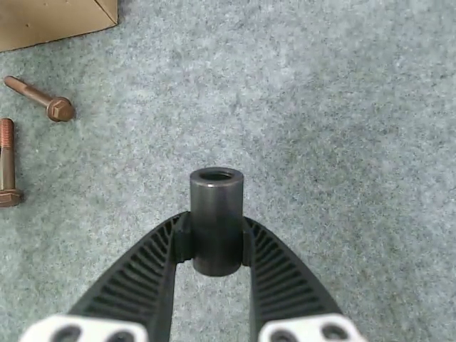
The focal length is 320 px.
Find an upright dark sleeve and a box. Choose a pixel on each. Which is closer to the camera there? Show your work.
Upright dark sleeve: pixel (216, 214), depth ≈ 11.7 cm
Box: pixel (50, 18), depth ≈ 25.3 cm
Depths: 11.7 < 25.3
Closer to the camera: upright dark sleeve
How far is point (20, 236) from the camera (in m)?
0.250
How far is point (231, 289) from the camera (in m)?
0.216
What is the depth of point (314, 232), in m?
0.215
